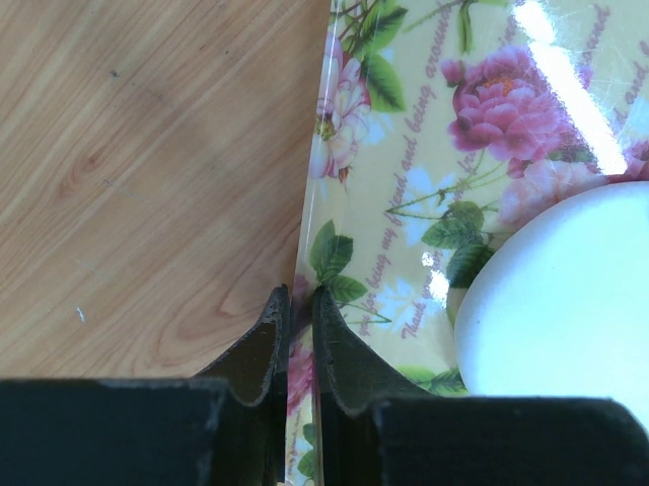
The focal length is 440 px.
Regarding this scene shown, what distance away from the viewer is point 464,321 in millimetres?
143

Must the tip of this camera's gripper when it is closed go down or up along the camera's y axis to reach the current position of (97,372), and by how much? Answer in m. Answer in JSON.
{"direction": "down", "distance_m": 0.035}

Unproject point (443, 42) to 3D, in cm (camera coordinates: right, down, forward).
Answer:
(3.1, -5.3, 11.7)

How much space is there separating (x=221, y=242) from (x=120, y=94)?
5.6cm

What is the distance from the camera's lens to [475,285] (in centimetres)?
14.1

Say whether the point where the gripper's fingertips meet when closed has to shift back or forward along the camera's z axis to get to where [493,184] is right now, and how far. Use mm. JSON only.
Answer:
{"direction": "back", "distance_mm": 18}

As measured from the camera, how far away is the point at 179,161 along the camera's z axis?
138mm

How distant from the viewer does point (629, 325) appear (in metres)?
0.142

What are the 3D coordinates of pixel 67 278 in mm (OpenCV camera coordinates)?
(-97, 13, 160)

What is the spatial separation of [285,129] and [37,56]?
0.078 meters

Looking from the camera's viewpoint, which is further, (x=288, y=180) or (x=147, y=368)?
(x=147, y=368)

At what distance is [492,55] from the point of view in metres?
0.117

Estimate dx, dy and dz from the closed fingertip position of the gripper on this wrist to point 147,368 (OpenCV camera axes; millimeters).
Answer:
(-65, 32, 26)

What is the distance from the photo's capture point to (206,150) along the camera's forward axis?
136 mm

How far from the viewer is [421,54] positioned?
118 mm

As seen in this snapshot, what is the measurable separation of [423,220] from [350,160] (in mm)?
29

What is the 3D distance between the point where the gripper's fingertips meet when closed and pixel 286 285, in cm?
0.9

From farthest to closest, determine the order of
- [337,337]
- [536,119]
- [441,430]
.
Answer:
1. [536,119]
2. [337,337]
3. [441,430]

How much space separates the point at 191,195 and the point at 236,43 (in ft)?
0.162

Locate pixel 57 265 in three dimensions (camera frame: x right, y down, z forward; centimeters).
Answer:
(-9.9, 0.8, 15.8)

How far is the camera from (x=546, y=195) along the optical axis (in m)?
0.131

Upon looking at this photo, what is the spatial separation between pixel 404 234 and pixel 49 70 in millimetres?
120

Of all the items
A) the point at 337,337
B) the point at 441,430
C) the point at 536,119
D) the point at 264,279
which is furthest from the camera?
the point at 264,279

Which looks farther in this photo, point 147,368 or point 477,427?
point 147,368

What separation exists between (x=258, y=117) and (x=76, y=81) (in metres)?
0.057

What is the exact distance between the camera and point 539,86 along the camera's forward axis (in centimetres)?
11.9

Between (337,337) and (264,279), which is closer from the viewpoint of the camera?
(337,337)
